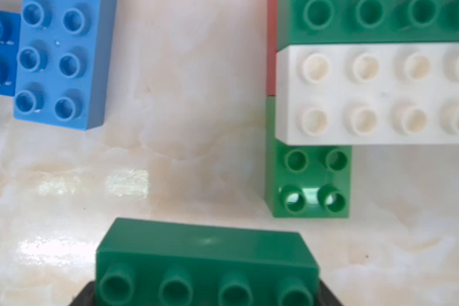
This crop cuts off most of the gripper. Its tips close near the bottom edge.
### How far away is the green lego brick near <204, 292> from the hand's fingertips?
2 centimeters

